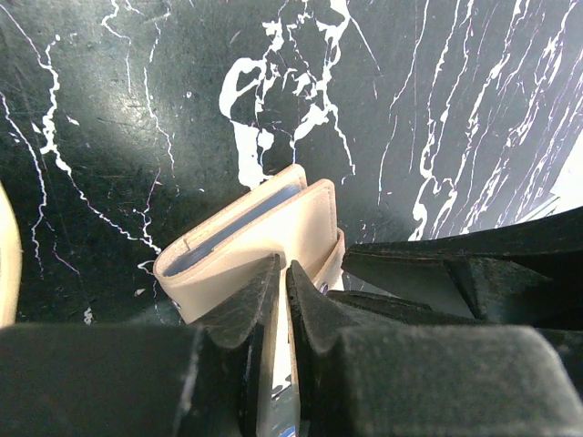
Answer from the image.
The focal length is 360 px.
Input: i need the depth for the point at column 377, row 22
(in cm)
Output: 14.4
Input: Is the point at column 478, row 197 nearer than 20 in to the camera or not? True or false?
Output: true
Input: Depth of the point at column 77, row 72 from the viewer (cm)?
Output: 8.8
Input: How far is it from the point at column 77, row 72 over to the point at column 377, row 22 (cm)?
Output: 11.4
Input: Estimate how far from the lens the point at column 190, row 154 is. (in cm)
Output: 11.9
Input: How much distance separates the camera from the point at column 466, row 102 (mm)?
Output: 225
